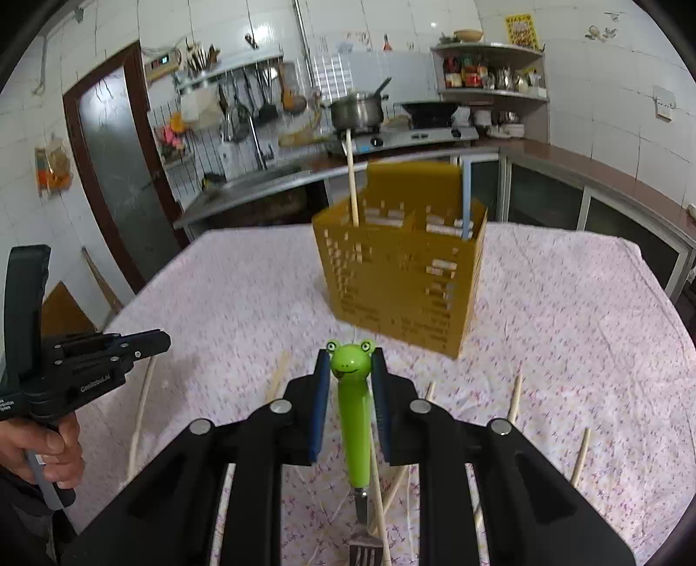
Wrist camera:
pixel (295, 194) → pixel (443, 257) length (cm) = 98.1
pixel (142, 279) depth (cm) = 146.2
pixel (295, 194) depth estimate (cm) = 105.8
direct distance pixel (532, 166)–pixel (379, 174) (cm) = 113.1
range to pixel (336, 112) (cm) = 102.9
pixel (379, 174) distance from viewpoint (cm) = 26.4
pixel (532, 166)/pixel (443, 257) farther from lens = pixel (532, 166)
